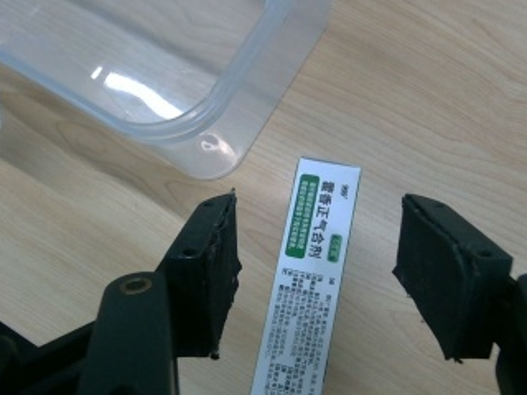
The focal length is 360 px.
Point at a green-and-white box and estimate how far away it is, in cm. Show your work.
Pixel: (292, 361)
Endpoints: (276, 274), (337, 287)
Span in the image = sqrt((337 - 276)^2 + (287 - 274)^2) = 62 px
Physical span ≈ 2.5 cm
Distance = focal length * physical span / span in the image = 360 * 2.5 / 62 = 14.5 cm
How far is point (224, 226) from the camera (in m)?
0.087
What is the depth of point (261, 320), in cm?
23.3
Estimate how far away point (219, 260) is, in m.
0.081
